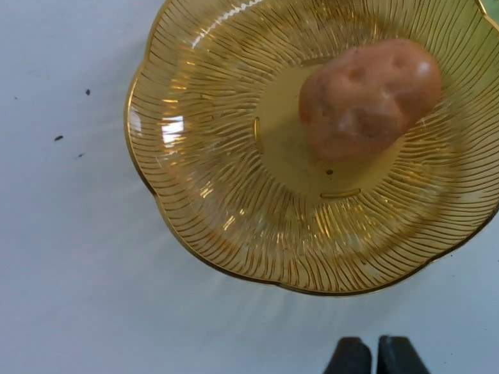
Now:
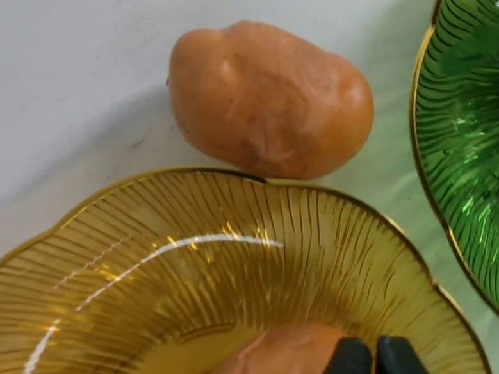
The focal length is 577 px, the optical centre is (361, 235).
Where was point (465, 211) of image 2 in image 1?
out of view
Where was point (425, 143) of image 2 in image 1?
out of view
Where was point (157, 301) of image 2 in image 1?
[290, 35]
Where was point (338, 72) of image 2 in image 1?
out of view
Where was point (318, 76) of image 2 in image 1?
out of view
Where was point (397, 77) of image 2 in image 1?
out of view
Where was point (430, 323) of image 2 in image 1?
[478, 45]
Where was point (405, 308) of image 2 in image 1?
[460, 40]
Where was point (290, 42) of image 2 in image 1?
out of view
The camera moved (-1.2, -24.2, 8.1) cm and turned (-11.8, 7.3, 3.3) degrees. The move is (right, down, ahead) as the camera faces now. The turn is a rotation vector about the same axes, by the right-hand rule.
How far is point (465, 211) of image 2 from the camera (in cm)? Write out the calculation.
Same point in image 1: out of view, so can't triangulate
Depth by eye ≈ 27.9 cm
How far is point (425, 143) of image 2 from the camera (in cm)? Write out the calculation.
Same point in image 1: out of view, so can't triangulate
Depth by eye ≈ 26.9 cm
